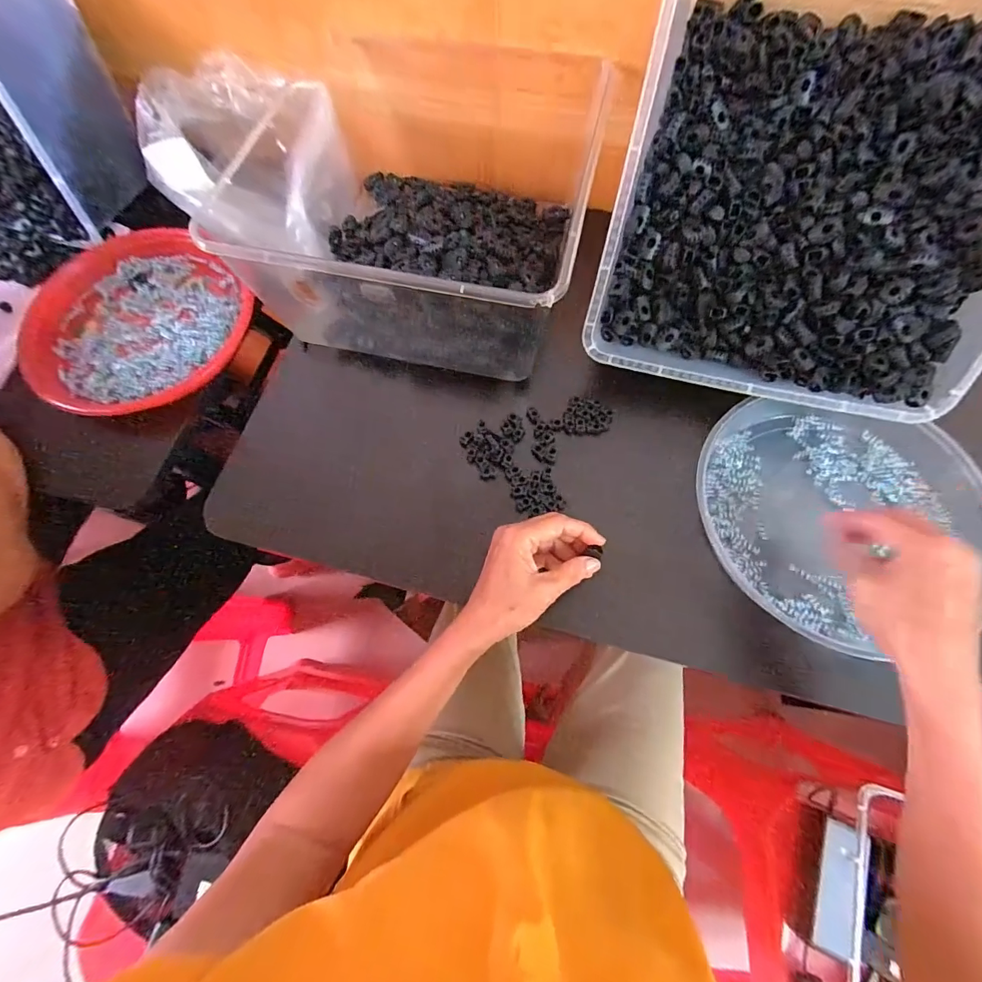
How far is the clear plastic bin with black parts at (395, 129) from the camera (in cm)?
45.8
